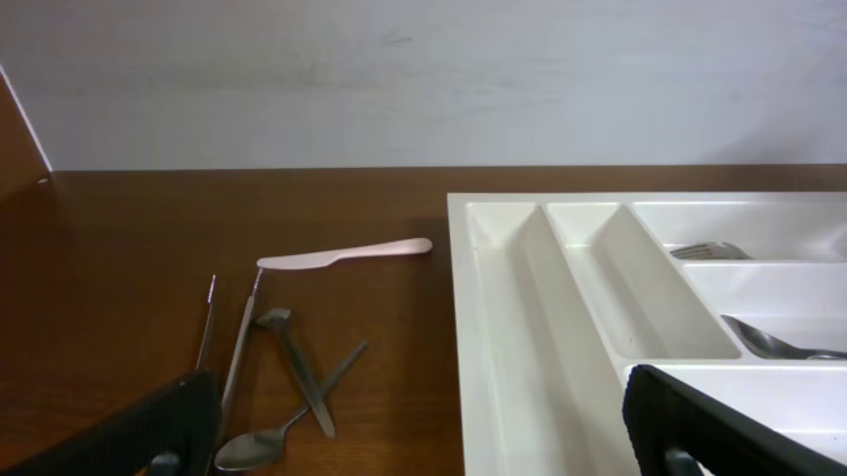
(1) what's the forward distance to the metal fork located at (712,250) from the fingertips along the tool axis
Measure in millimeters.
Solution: 309 mm
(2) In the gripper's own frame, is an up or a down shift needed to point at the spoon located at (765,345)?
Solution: down
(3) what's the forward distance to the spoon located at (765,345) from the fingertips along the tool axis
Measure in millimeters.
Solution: 182 mm
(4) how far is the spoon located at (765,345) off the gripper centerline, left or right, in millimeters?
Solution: 256 mm right
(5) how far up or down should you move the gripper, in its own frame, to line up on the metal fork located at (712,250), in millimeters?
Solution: 126 mm down
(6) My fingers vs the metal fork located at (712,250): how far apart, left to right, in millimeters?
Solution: 288 mm right
